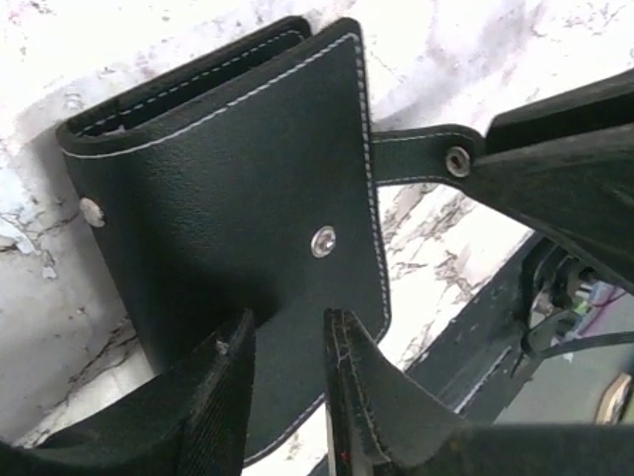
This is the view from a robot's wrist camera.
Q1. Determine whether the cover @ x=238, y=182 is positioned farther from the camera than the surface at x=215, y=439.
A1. Yes.

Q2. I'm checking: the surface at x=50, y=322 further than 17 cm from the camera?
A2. No.

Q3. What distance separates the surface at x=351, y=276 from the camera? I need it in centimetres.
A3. That's 17.5 cm.

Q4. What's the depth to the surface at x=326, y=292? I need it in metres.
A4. Maybe 0.170 m.

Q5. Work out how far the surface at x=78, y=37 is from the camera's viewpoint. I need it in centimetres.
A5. About 11.7 cm.

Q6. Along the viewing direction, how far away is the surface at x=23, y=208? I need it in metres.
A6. I'd say 0.119 m.

